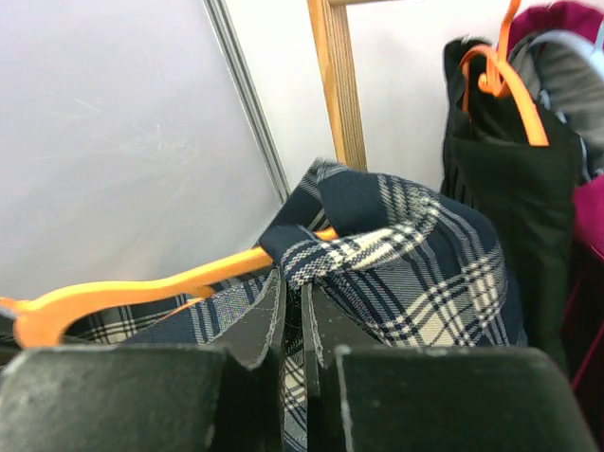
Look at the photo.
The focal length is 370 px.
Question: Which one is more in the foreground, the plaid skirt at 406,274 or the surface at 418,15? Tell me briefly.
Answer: Closer: the plaid skirt at 406,274

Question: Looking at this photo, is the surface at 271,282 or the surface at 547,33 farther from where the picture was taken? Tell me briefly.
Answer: The surface at 547,33, by depth.

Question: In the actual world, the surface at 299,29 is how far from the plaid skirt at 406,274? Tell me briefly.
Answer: Straight line: 27.4 inches.

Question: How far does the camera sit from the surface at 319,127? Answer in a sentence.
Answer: Its depth is about 33.6 inches.

